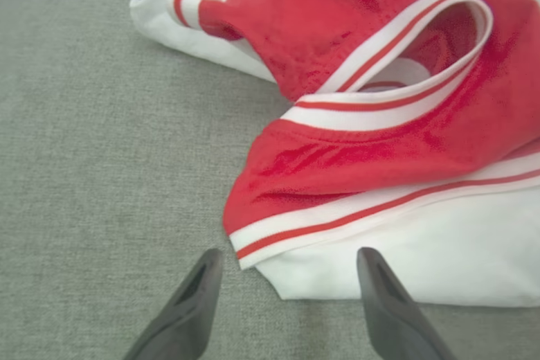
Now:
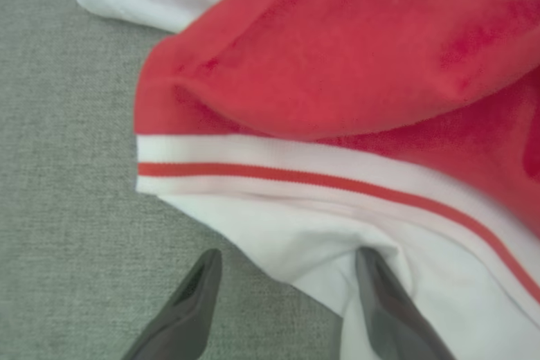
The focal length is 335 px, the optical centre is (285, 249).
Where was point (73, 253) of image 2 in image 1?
[139, 164]
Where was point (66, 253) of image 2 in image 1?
[134, 164]
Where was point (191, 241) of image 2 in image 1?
[229, 163]
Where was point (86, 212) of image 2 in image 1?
[150, 141]
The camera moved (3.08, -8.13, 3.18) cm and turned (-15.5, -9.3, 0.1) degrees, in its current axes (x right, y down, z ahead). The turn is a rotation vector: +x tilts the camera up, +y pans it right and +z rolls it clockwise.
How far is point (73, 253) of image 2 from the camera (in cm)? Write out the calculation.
In image 1: (139, 164)
Lens distortion: small
Corrected for the turn = (139, 164) rotated by (15.5, 9.3, -0.1) degrees = (188, 66)
Parallax in y = 66 − 253 = -187 px
Pixels from centre = 66 − 249 = -183 px
Depth = (focal length × move down − pixels from centre × move ahead) ÷ parallax = (335 × (-8.13) − (-183) × 3.18) ÷ (-187) = (-2723.55 − (-581.94)) ÷ (-187) = -2141.61 ÷ (-187) = 11.5 cm
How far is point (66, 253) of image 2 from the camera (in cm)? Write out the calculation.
In image 1: (134, 164)
Lens distortion: small
Corrected for the turn = (134, 164) rotated by (15.5, 9.3, -0.1) degrees = (183, 67)
Parallax in y = 67 − 253 = -186 px
Pixels from centre = 67 − 249 = -182 px
Depth = (focal length × move down − pixels from centre × move ahead) ÷ parallax = (335 × (-8.13) − (-182) × 3.18) ÷ (-186) = (-2723.55 − (-578.76)) ÷ (-186) = -2144.79 ÷ (-186) = 11.5 cm
